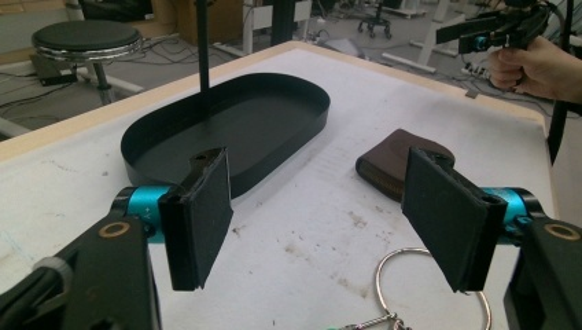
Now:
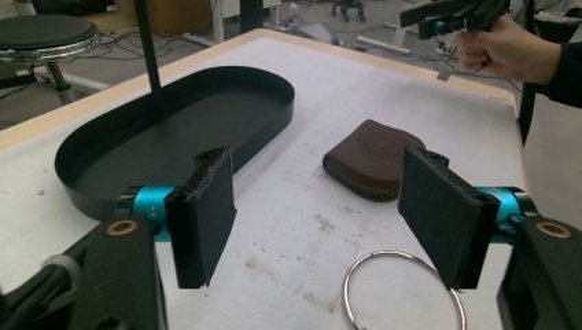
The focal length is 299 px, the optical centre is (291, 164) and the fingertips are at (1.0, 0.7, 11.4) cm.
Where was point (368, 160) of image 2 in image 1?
[400, 165]
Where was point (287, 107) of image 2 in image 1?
[322, 114]
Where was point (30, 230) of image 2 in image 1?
[97, 204]
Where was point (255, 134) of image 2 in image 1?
[294, 135]
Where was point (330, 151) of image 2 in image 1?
[362, 156]
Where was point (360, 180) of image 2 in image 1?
[391, 183]
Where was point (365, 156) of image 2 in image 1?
[397, 161]
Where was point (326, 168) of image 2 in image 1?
[358, 171]
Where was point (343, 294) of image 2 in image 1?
[375, 283]
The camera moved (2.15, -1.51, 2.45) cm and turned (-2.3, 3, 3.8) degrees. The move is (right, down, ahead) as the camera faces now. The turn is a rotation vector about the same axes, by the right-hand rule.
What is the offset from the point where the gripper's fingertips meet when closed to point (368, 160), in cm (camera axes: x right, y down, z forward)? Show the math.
In image 1: (400, 165)
Lens distortion: small
With the camera's turn undone = (400, 165) rotated by (2.3, -3, -3.8) degrees = (382, 146)
Disparity in x = 382 - 368 = 14 px
Pixels from centre = 382 - 291 = 91 px
Depth = (focal length * move right - pixels from centre * move ahead) / disparity = (299 * 2.15 - 91 * 2.45) / 14 = (642.85 - 222.95) / 14 = 419.9 / 14 = 30.0 cm
Right of the camera = (x - centre x) * depth / focal length = (368 - 291) * 30.0 / 299 = 7.7 cm
Down from the camera = (y - centre y) * depth / focal length = (160 - 164) * 30.0 / 299 = -0.4 cm
From the fingertips = (right, down, depth) - fingertips = (7.7, -0.4, 30.0) - (1.0, 0.7, 11.4) = (6.7, -1.1, 18.6) cm
Would the fingertips close on that exact spot? no
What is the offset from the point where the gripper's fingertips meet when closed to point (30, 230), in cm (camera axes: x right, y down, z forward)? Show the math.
In image 1: (97, 204)
Lens distortion: small
With the camera's turn undone = (97, 204) rotated by (2.3, -3, -3.8) degrees = (78, 207)
Disparity in x = 78 - 30 = 48 px
Pixels from centre = 78 - 291 = -213 px
Depth = (focal length * move right - pixels from centre * move ahead) / disparity = (299 * 2.15 - (-213) * 2.45) / 48 = (642.85 - (-521.85)) / 48 = 1164.7 / 48 = 24.3 cm
Right of the camera ≈ -21.4 cm
Down from the camera ≈ 5.3 cm
From the fingertips = (right, down, depth) - fingertips = (-21.4, 5.3, 24.3) - (1.0, 0.7, 11.4) = (-22.4, 4.6, 12.9) cm
Would the fingertips close on that exact spot? no
